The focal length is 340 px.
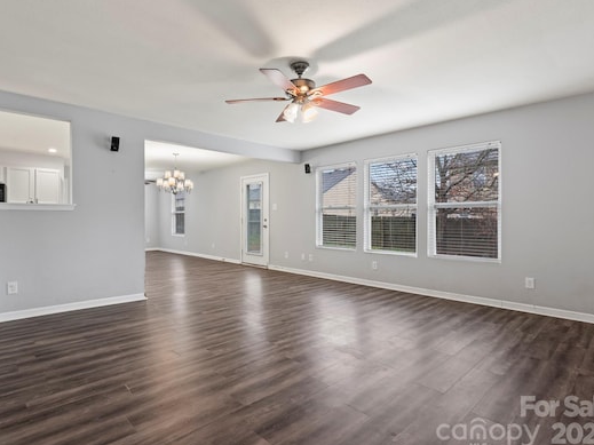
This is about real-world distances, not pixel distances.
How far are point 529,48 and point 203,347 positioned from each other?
3.64 metres

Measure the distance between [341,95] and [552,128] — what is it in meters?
2.49

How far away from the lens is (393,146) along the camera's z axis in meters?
5.53

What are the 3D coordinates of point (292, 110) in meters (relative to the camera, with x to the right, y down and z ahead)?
(-0.05, -1.07, 3.25)

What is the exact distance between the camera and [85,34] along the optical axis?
7.85ft

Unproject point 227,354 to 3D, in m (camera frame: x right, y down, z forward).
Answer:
(-0.59, 1.09, 2.81)

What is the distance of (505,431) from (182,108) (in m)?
4.17

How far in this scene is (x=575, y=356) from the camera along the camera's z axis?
296 centimetres

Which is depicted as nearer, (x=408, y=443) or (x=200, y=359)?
(x=408, y=443)

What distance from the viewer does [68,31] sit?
2.34m

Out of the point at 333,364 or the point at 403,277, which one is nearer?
the point at 333,364

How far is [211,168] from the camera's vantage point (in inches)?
360

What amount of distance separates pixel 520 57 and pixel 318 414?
10.5 ft

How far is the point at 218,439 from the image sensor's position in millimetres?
1721

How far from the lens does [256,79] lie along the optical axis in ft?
10.8

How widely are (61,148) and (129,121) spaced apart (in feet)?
10.5

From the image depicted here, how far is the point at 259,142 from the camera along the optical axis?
236 inches

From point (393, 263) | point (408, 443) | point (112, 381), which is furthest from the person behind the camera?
point (393, 263)

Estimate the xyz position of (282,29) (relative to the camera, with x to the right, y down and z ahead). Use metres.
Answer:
(-0.11, -1.38, 2.41)

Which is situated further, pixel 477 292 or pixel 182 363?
pixel 477 292

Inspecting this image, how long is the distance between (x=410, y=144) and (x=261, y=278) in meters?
3.43

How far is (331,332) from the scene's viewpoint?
11.2ft

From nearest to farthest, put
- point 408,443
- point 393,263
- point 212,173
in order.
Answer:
point 408,443 → point 393,263 → point 212,173
